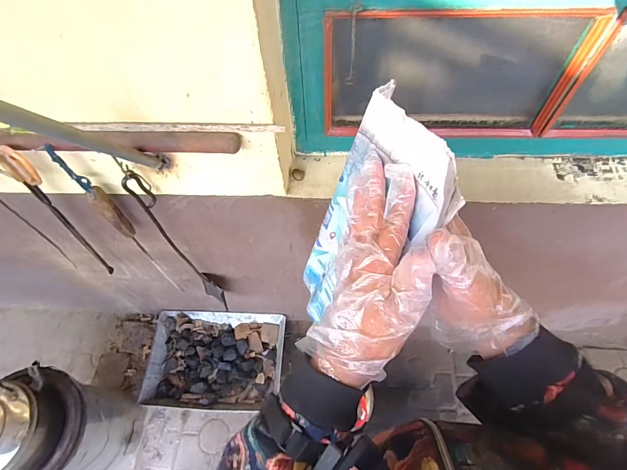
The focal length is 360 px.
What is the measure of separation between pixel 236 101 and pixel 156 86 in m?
0.113

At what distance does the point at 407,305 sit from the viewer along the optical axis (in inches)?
10.54

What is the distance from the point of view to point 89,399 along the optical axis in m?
0.956

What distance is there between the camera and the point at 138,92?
51.7 centimetres

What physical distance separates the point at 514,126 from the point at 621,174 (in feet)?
0.772

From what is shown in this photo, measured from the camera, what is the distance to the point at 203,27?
0.438 m

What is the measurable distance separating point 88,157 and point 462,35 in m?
0.671

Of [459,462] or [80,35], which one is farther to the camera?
[80,35]

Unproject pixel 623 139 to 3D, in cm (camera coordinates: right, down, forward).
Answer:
(60.0, -18.4, 69.3)

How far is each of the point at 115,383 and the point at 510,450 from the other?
1337 mm

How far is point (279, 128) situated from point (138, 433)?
1.129 metres

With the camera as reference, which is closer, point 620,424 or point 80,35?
point 620,424

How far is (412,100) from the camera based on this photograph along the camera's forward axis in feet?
2.190

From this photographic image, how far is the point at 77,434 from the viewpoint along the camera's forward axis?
871 millimetres

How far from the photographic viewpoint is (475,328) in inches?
11.72

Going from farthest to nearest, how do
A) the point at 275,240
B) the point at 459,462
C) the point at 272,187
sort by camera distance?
the point at 275,240, the point at 272,187, the point at 459,462

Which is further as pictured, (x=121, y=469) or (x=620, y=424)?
(x=121, y=469)

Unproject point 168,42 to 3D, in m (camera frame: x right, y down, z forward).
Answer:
(-0.185, -0.245, 0.455)

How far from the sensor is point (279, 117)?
595 mm

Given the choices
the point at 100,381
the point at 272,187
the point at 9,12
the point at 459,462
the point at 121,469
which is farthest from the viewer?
the point at 100,381

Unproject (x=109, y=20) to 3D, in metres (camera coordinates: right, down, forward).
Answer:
(-0.246, -0.259, 0.432)

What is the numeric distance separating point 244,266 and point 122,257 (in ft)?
1.093

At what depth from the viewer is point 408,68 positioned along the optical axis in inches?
24.63
